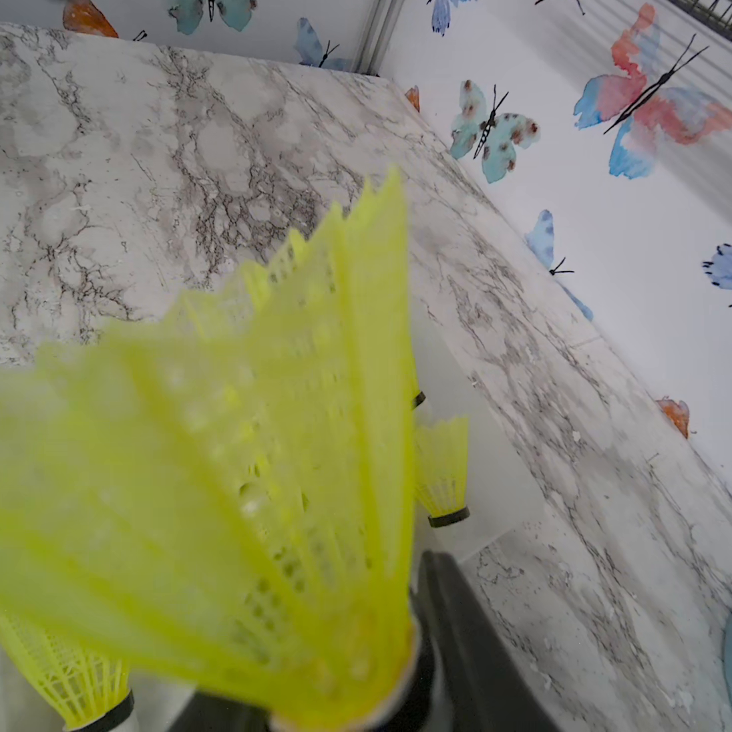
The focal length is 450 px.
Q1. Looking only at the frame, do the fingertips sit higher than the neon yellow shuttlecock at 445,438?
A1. No.

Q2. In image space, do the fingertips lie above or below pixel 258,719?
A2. Above.

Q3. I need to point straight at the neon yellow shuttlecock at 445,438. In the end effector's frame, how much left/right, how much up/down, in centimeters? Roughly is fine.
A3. 6 cm right, 10 cm down.

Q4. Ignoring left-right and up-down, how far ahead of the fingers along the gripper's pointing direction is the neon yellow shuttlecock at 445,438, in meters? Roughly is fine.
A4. 0.16 m.

